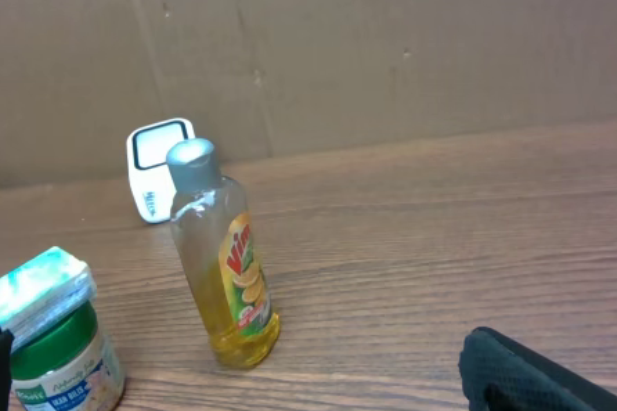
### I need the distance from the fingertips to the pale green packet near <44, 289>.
Roughly 21.7 cm

